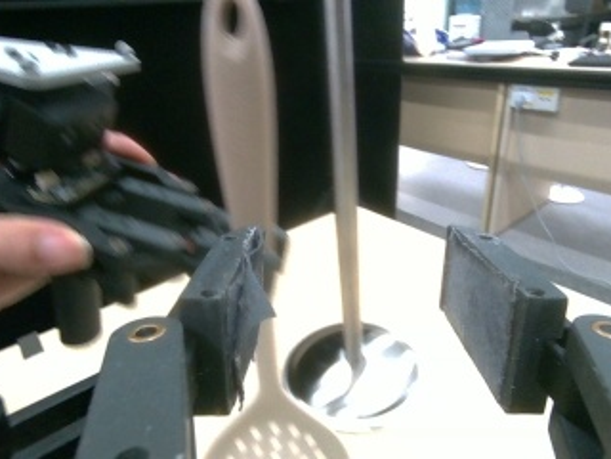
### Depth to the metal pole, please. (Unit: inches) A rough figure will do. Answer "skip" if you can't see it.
roughly 13 inches

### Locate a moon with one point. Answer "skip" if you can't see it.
skip

